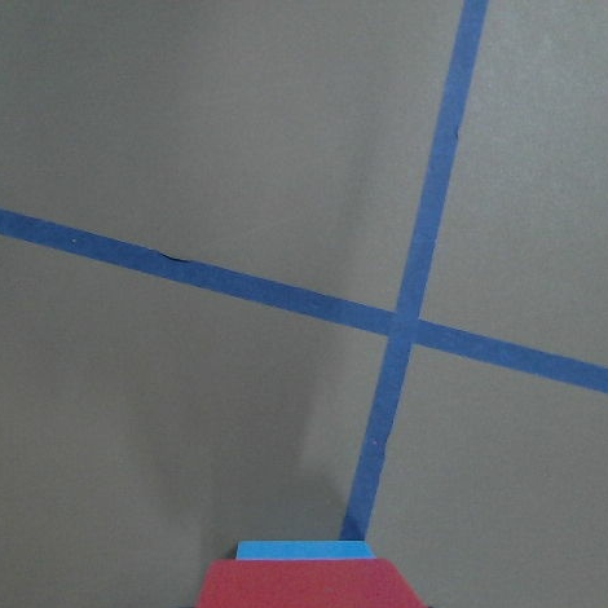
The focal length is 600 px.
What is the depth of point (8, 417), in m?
0.236
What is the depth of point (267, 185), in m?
0.243
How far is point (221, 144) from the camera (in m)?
0.245
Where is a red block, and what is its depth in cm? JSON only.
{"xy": [303, 590], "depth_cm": 15.1}
